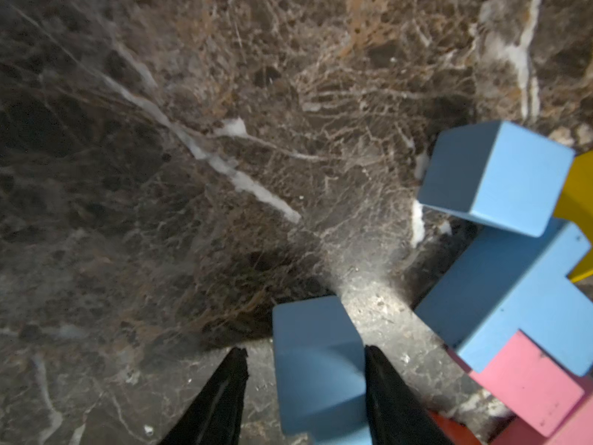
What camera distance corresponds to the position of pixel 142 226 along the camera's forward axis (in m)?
0.10

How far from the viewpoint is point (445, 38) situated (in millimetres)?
97

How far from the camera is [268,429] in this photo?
0.12 metres

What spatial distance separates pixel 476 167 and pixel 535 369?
97 mm

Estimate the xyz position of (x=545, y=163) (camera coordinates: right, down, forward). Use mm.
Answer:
(80, -18, 79)

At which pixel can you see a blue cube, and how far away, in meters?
[316, 369], 0.078 meters

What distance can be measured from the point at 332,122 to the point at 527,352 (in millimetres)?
126

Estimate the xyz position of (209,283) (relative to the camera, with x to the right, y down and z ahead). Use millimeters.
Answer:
(-35, 23, 103)

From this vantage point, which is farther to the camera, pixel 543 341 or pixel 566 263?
pixel 543 341

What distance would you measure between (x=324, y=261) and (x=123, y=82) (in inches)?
3.81

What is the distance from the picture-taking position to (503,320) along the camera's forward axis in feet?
0.29

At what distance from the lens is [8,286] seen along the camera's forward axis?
3.70 inches

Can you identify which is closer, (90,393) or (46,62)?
(46,62)

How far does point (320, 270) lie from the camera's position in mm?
107

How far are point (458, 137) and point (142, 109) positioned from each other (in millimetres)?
116

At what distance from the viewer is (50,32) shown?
3.22 inches

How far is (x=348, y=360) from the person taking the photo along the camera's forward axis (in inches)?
3.12
